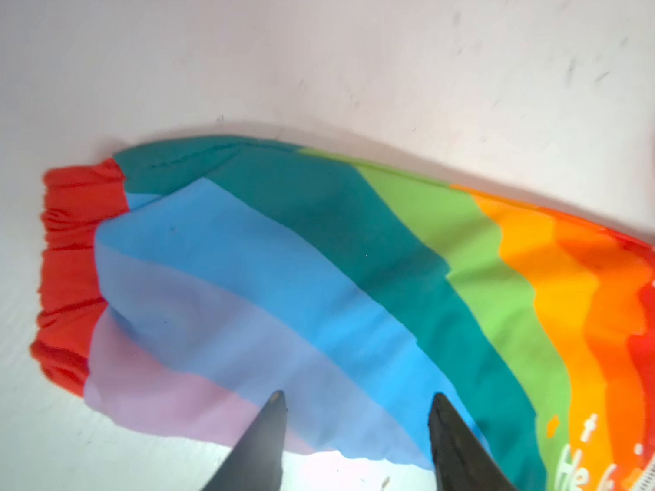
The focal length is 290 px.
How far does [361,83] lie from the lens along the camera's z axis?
13.8 centimetres

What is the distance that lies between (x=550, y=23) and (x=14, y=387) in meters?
0.31

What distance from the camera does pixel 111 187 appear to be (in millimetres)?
113

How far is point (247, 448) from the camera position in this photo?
0.07 metres

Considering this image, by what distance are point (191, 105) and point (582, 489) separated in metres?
0.33

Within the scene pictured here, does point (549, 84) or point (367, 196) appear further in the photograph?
point (549, 84)

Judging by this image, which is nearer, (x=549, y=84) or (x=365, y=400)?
(x=365, y=400)

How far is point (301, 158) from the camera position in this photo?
0.406 feet

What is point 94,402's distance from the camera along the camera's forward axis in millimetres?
117

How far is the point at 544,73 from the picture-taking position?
163 mm

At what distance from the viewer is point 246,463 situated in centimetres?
6.8

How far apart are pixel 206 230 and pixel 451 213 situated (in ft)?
0.38

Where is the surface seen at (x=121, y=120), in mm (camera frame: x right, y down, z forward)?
(-78, -45, 119)

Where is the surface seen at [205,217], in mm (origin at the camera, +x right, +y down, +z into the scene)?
(-46, -10, 115)

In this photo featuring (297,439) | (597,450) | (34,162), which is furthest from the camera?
(597,450)

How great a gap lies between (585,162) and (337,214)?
0.578ft

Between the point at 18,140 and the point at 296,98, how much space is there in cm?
10.1

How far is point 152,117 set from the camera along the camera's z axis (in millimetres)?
121

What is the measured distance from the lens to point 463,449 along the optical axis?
66 millimetres

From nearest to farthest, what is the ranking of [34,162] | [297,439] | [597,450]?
[34,162]
[297,439]
[597,450]

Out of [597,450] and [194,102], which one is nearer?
[194,102]

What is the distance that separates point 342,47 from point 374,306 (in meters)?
0.11

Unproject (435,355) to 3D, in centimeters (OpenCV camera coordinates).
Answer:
(5.7, 5.4, 14.9)
